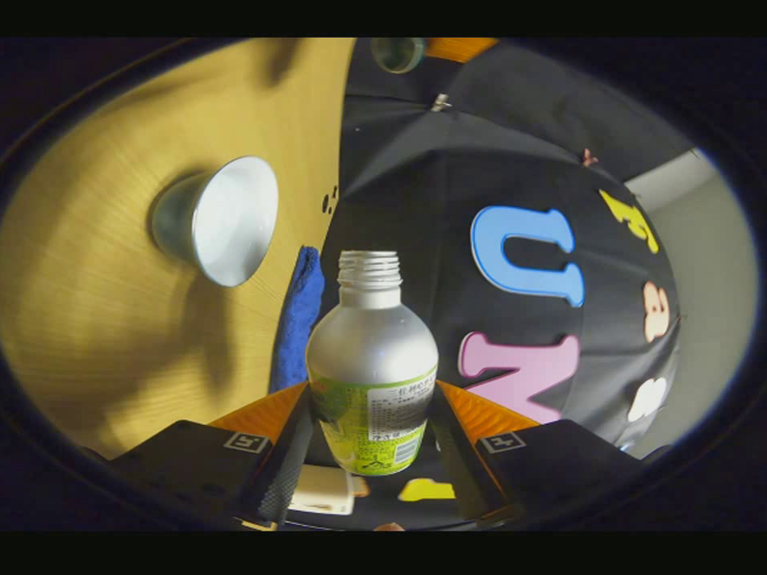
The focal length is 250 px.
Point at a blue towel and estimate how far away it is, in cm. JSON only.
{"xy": [302, 306], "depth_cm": 43.1}
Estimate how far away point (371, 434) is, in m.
0.10
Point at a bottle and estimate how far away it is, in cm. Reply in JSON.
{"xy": [373, 356], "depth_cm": 9.4}
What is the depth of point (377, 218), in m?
0.49
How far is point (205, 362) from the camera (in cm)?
17.9
